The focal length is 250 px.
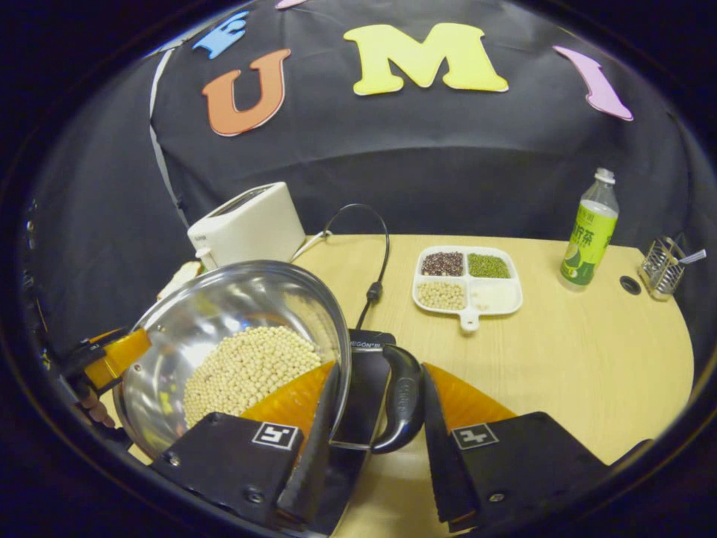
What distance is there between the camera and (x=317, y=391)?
0.110 metres

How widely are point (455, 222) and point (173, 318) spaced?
62.7cm

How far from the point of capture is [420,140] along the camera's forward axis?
0.481 meters

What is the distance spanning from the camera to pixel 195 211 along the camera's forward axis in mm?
704

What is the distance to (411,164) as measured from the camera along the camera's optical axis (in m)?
0.523

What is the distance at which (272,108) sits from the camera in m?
0.479

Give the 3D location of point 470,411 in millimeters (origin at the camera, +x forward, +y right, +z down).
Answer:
(80, 49, 72)

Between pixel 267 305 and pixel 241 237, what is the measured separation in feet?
0.611

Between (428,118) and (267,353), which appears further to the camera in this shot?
(428,118)

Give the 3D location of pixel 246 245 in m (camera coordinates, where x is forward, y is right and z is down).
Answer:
(0.376, -0.192, -0.046)

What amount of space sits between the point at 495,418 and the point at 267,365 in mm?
197

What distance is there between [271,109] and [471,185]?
1.888 ft

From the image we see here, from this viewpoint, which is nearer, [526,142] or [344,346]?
[344,346]

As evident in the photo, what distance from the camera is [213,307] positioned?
244 mm

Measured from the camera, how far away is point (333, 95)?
456 millimetres

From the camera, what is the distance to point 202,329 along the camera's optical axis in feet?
0.778

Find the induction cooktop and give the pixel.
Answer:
[362,389]

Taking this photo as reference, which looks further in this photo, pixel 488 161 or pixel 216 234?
pixel 488 161
